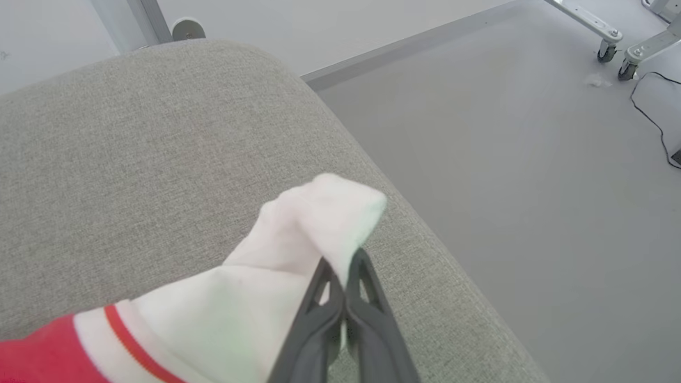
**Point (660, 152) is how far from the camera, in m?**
About 0.693 meters

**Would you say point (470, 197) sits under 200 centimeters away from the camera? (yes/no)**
Yes

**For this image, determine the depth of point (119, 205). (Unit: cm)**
About 20.3 centimeters

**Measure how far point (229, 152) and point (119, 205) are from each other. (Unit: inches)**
About 2.9 inches

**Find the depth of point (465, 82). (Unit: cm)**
About 81.3 centimeters

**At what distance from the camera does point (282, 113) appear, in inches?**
About 10.6 inches

